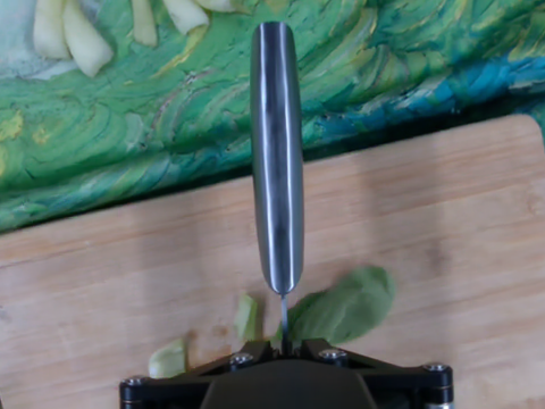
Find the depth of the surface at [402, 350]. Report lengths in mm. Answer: 288 mm
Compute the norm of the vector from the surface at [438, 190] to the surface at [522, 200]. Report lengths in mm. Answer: 47 mm
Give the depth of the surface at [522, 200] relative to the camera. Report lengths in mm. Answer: 284 mm
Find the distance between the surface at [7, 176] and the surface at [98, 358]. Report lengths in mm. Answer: 120 mm
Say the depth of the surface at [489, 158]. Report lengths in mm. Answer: 283 mm
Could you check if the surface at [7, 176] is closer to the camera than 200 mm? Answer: No
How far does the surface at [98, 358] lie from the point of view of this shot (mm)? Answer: 297 mm
